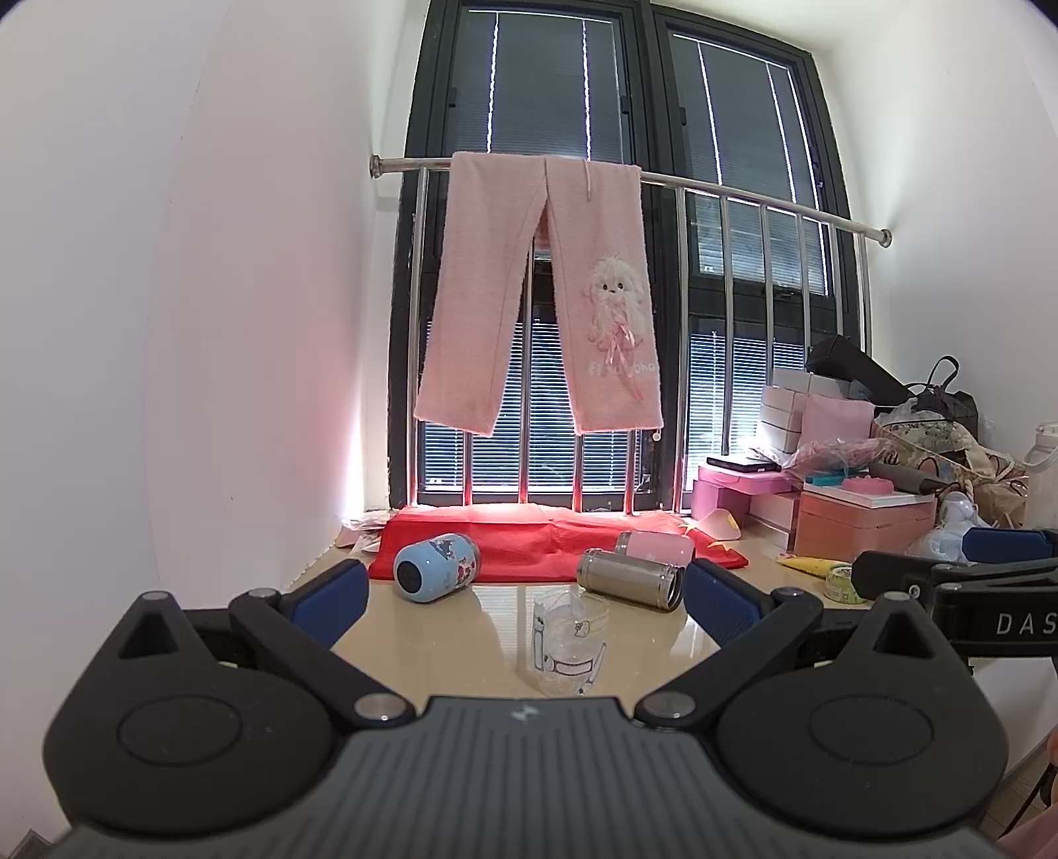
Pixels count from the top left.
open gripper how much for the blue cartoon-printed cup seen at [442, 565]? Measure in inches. About 3.1 in
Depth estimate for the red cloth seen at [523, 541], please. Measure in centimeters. About 88.7 cm
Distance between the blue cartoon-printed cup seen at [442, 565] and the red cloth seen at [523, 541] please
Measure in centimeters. About 26.2 cm
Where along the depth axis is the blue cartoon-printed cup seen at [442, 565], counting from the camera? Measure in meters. About 0.649 m
